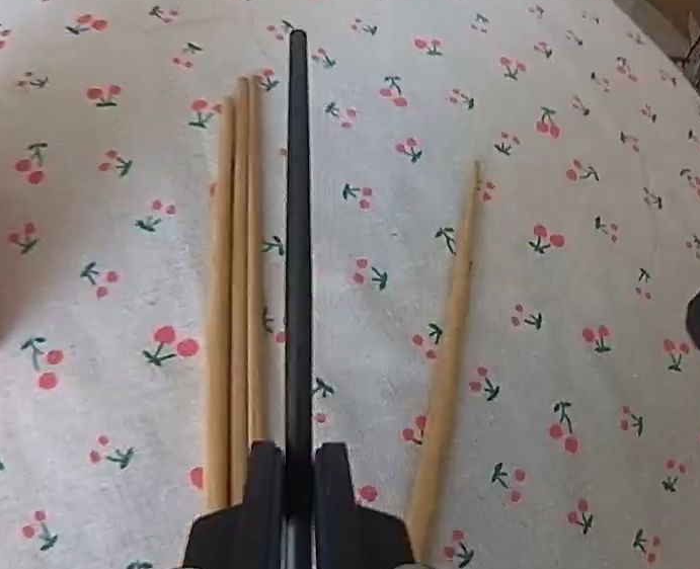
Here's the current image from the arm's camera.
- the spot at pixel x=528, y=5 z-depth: 31.6 cm
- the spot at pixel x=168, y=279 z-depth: 19.9 cm
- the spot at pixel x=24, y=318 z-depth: 18.1 cm
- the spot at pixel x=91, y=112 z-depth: 22.1 cm
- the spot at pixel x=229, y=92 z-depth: 24.1 cm
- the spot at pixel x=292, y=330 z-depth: 13.8 cm
